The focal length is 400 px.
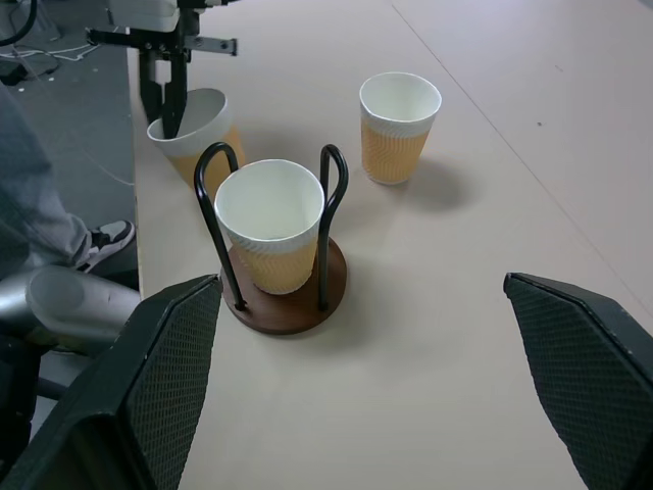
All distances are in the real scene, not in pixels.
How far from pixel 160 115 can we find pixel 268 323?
193 millimetres

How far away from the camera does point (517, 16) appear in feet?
2.035

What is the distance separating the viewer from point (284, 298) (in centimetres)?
31.9

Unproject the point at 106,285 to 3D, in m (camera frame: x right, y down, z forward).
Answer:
(-0.271, 0.051, 0.505)

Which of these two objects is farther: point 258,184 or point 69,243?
point 69,243

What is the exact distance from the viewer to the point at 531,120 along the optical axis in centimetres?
47.0

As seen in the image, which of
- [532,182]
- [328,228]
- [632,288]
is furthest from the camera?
[532,182]

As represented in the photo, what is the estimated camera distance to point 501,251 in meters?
0.362

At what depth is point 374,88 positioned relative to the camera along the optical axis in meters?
0.369

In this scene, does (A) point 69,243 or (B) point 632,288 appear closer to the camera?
(B) point 632,288

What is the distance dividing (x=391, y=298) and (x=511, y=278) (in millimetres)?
232

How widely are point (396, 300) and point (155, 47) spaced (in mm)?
278

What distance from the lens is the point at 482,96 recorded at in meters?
0.495

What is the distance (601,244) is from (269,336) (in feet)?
1.032

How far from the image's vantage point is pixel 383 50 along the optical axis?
21.77 inches

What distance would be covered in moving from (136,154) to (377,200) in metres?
0.263

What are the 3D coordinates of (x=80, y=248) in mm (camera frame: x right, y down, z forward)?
(-655, 10, 1084)

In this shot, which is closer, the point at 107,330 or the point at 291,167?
the point at 291,167

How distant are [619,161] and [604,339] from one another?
1.548 feet

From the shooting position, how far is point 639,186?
41.3 centimetres

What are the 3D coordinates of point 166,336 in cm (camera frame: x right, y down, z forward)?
(-2.7, 1.6, 7.1)

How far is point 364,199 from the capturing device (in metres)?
0.393

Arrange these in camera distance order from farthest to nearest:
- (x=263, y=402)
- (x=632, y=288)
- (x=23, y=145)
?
(x=23, y=145)
(x=632, y=288)
(x=263, y=402)
